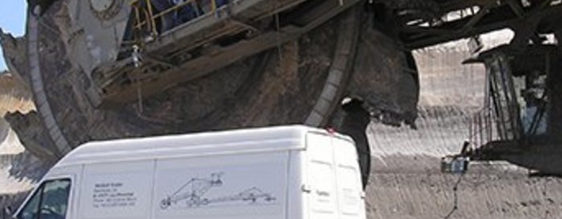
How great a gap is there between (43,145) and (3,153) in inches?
954

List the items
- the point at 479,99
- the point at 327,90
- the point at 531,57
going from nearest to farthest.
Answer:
the point at 327,90 → the point at 531,57 → the point at 479,99

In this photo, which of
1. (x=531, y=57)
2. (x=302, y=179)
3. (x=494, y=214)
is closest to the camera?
(x=302, y=179)

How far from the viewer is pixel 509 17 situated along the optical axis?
1786 centimetres

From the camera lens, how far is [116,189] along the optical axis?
10144 millimetres

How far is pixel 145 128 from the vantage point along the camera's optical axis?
1744 cm

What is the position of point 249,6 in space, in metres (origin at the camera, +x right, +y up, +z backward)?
(-0.44, 1.42, -14.65)

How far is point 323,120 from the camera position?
1567cm

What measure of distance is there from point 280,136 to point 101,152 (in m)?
2.08

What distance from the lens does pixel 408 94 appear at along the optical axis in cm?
1587

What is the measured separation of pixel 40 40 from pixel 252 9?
17.5 feet

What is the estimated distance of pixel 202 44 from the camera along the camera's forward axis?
15.9 meters

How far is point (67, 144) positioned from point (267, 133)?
30.2ft

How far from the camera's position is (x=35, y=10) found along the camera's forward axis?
18.5 metres

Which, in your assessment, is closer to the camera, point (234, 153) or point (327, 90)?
point (234, 153)

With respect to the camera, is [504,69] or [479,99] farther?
[479,99]

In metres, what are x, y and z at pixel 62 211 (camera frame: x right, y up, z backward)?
(-2.16, -1.01, -10.47)

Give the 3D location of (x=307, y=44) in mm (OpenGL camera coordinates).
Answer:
(404, 995, -16136)

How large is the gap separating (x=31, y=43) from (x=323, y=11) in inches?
230

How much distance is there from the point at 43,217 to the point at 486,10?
8.29 m

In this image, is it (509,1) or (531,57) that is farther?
(531,57)

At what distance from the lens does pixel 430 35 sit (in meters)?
17.6

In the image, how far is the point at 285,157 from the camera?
9.21m
